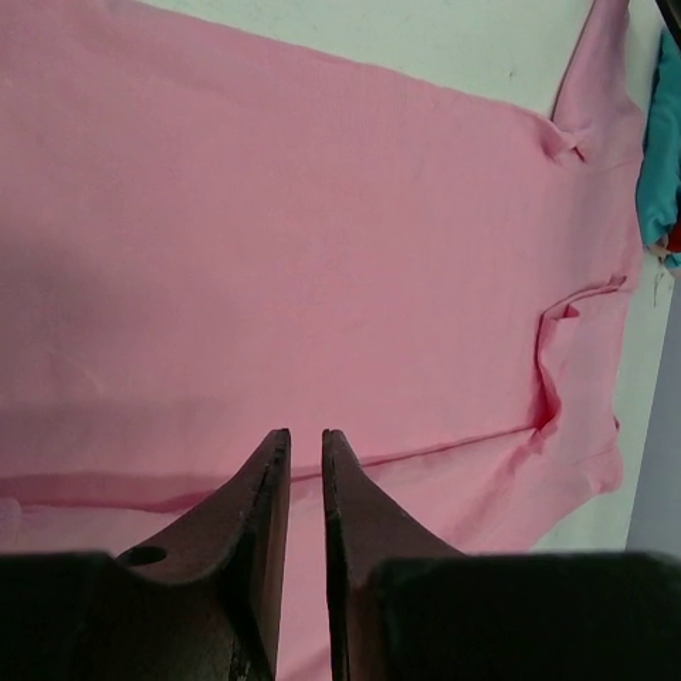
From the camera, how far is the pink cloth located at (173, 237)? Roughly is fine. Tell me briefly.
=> The z-distance from the camera to the pink cloth located at (173, 237) is 192 millimeters.
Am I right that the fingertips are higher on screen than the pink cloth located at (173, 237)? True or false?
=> False.
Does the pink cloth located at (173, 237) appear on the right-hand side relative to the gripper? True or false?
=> false
